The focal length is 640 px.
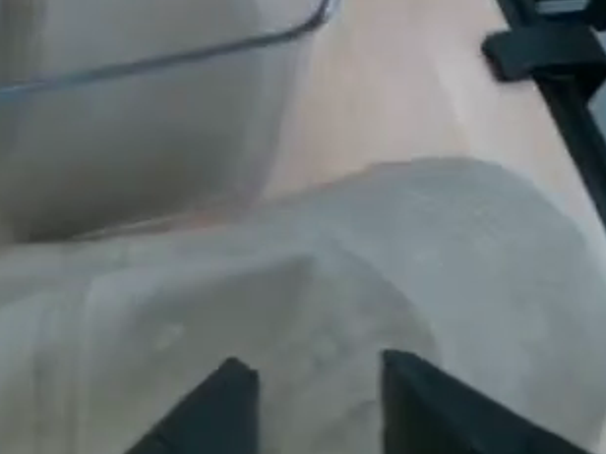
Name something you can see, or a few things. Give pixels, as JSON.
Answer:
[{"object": "tan hat", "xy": [410, 323]}]

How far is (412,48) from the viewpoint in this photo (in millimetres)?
291

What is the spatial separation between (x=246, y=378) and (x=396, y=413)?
23 millimetres

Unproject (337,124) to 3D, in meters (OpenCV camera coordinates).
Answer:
(0.013, -0.042, 0.266)

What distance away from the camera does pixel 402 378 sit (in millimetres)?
93

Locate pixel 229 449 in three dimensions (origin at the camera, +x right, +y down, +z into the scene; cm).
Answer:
(-0.8, 2.5, 7.0)

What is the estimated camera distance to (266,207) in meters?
0.224

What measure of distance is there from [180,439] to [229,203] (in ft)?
0.562

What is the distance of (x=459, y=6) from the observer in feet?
1.005

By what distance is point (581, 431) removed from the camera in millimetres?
196

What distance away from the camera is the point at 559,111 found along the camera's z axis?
0.282m

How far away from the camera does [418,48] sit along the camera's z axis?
292 mm

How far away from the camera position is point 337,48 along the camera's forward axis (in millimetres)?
287
